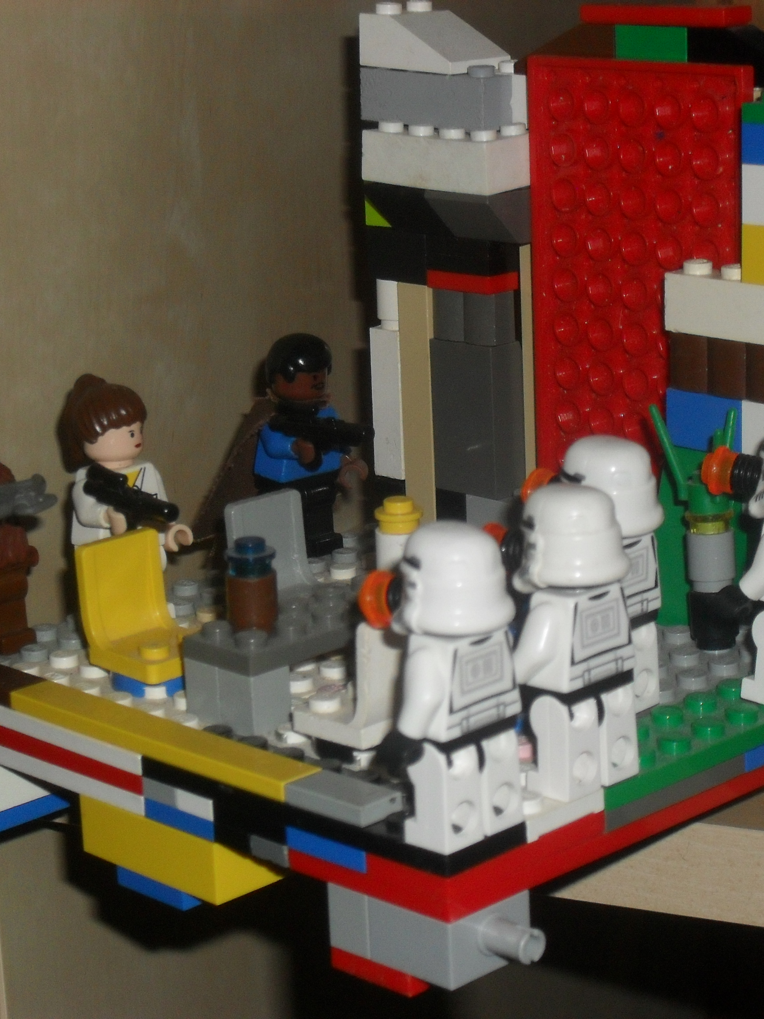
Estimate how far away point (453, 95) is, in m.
0.47
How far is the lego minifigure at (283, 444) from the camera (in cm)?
48.0
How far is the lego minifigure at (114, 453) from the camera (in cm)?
44.3
